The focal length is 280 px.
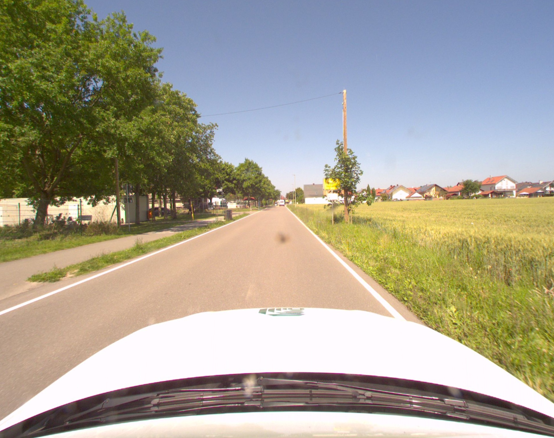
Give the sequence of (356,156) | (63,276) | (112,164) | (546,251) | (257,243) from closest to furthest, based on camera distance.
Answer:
(546,251)
(63,276)
(257,243)
(356,156)
(112,164)

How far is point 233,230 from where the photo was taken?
15.9 meters

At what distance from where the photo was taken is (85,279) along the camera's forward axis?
5916 millimetres

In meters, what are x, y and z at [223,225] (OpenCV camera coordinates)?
(-3.72, 0.43, 19.65)

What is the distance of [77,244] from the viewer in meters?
10.8

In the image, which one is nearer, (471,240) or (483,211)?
(471,240)

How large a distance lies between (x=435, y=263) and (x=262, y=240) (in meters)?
6.97

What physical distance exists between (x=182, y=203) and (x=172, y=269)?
52006mm

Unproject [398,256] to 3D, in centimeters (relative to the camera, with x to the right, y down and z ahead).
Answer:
(291, 88, 680)

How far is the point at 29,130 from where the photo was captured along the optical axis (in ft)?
38.6

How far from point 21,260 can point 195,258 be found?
4.98 m

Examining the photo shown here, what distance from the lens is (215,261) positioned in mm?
7599

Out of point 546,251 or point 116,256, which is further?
point 116,256

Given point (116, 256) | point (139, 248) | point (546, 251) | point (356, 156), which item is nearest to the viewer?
point (546, 251)

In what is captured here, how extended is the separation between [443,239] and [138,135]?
42.2ft

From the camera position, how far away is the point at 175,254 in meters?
8.72

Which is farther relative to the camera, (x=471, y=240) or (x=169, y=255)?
(x=169, y=255)

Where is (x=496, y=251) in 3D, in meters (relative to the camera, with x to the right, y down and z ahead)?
(4.17, 0.59, 5.36)

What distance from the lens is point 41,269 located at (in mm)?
6417

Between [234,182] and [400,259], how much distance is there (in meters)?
49.2

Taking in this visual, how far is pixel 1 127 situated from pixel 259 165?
49159 millimetres

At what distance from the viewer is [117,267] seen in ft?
23.1

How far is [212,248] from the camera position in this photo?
31.9 ft
